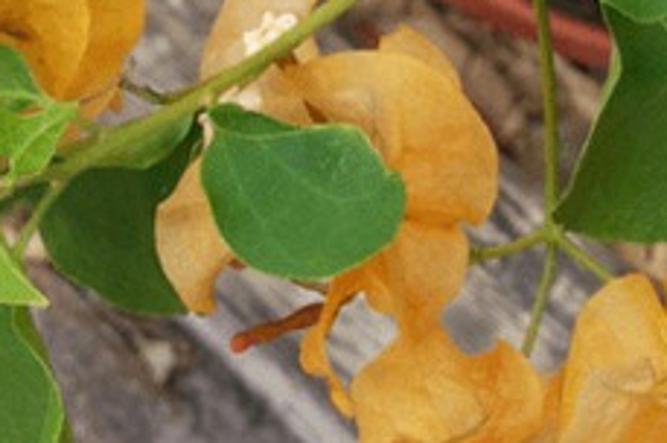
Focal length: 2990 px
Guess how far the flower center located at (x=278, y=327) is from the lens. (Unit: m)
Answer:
The camera is separated from the flower center located at (x=278, y=327) by 0.603 m.
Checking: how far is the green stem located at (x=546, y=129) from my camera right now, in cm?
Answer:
The green stem located at (x=546, y=129) appears at a camera distance of 62.5 cm.
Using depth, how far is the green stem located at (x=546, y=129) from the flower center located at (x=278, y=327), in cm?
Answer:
The green stem located at (x=546, y=129) and the flower center located at (x=278, y=327) are 7.2 cm apart.
